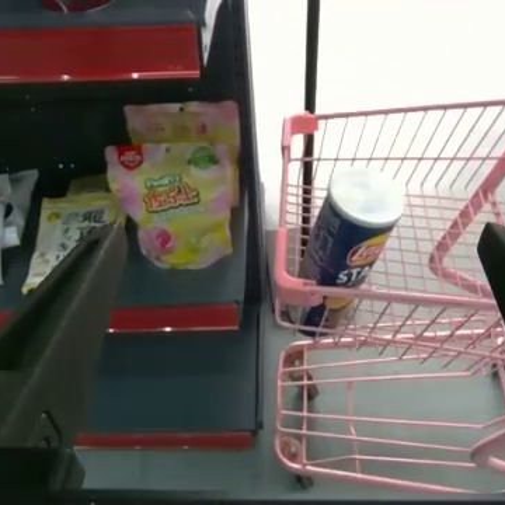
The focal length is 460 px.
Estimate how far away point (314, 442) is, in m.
1.03
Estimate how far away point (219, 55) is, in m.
0.69
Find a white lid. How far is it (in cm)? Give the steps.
Location: (368, 197)
Edge pixels: (328, 197), (404, 197)
Size in pixels = 404 − 328 = 76 px
Physical size ≈ 6.7 cm
Distance = focal length × physical size / size in pixels = 460 × 6.7 / 76 = 40.6 cm
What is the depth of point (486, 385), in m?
1.12
